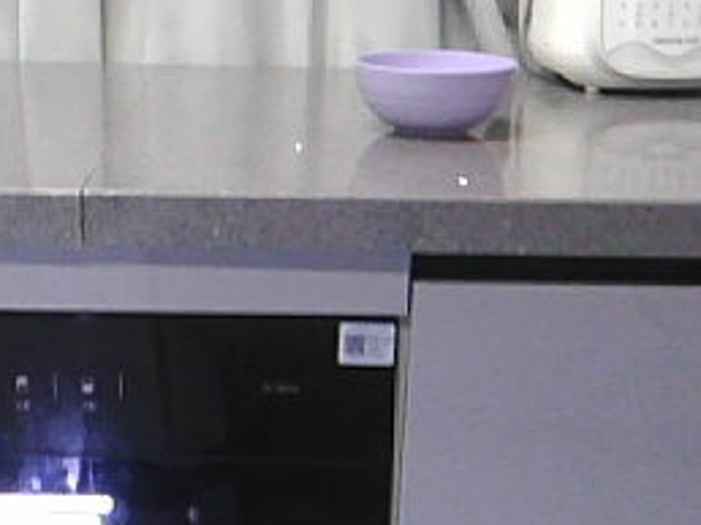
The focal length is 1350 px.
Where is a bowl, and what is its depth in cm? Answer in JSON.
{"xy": [425, 91], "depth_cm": 106.8}
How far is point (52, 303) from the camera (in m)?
0.94
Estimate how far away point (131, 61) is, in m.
1.52
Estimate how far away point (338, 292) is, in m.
0.94
